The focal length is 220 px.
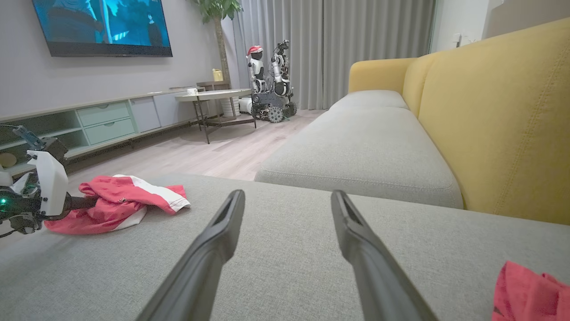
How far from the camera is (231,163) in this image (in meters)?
1.656

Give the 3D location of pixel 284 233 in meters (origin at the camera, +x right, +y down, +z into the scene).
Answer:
(-0.001, 0.079, 0.317)

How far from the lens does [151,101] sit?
7.024 ft

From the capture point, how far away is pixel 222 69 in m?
3.195

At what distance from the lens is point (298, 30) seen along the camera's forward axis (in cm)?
331.6

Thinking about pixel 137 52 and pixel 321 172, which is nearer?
pixel 321 172

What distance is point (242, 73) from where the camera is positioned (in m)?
3.802

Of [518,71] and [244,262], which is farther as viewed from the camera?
[518,71]

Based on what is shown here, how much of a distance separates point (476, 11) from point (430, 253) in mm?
1949

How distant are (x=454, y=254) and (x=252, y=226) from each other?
0.878ft

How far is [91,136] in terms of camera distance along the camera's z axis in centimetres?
173.0

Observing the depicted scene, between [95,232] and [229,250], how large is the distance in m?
0.396

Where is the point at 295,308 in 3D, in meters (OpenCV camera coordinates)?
(0.009, 0.128, 0.215)

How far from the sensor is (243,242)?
305mm

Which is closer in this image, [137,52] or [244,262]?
[244,262]

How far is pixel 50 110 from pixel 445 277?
2.315 metres

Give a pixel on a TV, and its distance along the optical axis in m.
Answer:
[102,26], 1.902 m

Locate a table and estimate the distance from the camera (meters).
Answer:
(213,96), 2.066 meters

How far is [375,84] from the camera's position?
2481 mm
